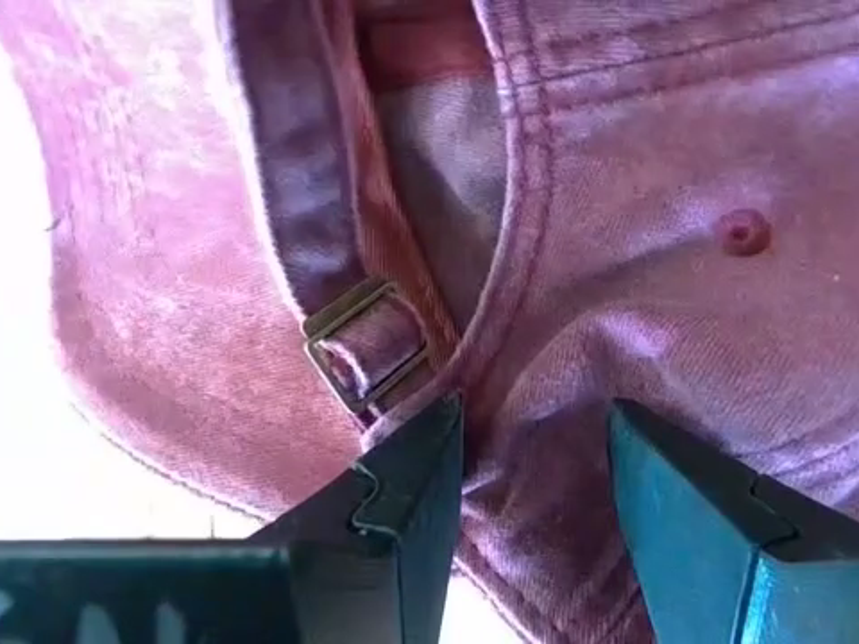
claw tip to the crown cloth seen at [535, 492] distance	0.7 inches
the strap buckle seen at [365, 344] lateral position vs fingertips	left by 1.4 inches
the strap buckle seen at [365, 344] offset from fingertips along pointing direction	0.5 inches
